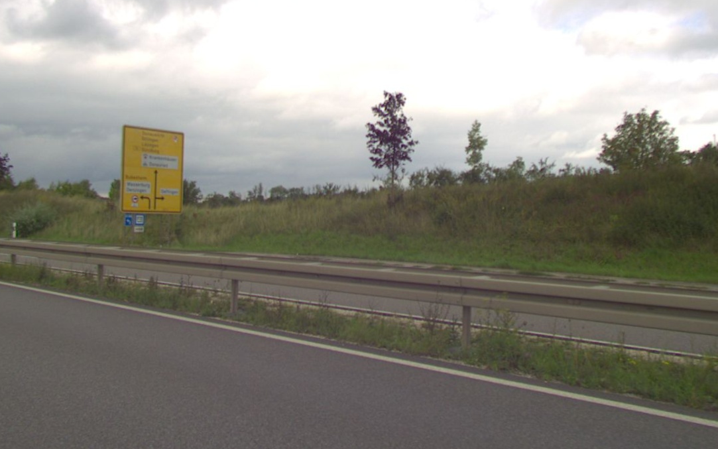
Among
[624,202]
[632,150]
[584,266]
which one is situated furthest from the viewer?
[632,150]

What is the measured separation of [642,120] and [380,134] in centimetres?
1240

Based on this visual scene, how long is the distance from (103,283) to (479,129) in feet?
83.4

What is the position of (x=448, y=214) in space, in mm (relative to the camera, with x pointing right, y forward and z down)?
(3912, 29035, -446)

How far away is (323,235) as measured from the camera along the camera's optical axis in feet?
106

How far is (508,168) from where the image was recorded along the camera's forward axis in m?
35.5

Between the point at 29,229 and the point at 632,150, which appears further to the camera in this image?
the point at 29,229

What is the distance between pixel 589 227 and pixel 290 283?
19.0 metres

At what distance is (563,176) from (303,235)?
42.9 feet

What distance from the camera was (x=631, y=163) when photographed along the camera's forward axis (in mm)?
31055

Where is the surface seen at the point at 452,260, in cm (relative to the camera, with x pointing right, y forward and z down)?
(370, 2659, 137)

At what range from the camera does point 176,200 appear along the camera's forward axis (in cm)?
3530

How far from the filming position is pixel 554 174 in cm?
3321

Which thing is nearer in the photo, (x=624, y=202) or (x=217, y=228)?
(x=624, y=202)

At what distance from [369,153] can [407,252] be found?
19.7 ft

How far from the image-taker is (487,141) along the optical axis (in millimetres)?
35641

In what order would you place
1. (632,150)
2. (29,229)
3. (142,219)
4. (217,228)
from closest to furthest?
1. (632,150)
2. (142,219)
3. (217,228)
4. (29,229)

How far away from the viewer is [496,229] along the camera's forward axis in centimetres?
2768

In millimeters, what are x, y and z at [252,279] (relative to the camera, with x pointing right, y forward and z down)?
(-1464, 9087, 729)

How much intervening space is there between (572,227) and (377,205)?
10.2 meters

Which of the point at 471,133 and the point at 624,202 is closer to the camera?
the point at 624,202

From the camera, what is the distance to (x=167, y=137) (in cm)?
3479

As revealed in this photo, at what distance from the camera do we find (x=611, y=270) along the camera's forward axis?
69.9 feet
